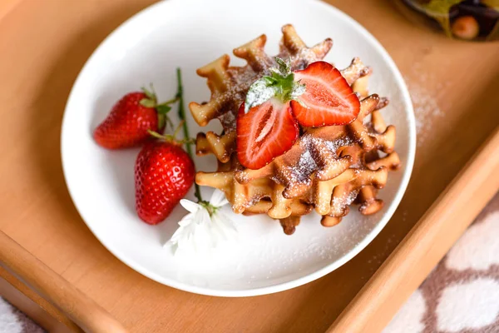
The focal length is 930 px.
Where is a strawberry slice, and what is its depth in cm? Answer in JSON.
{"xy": [264, 132], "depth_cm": 47.3}
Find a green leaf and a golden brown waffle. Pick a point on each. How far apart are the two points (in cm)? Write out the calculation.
Green leaf: at (274, 86), depth: about 46.5 cm
Golden brown waffle: at (309, 158), depth: about 49.0 cm
Gap in the image plane: about 4.1 cm
Depth gap = 49.0 - 46.5 = 2.5 cm
Total distance = sqrt(gap in the image plane^2 + depth gap^2) = sqrt(4.1^2 + 2.5^2) = 4.8 cm
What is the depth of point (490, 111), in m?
0.576
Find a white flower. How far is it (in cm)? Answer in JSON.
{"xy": [203, 226], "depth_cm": 51.7}
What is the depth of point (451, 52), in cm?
59.0
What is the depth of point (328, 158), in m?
0.481
